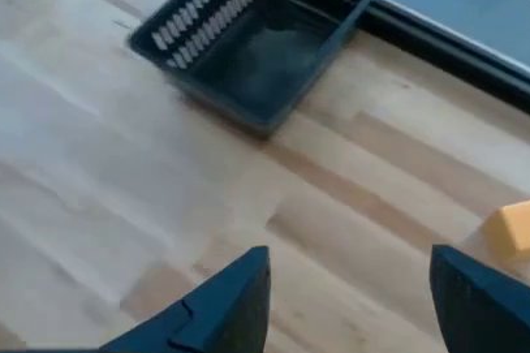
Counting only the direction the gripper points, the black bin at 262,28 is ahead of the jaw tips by 27.8cm.
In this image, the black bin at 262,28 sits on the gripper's left.
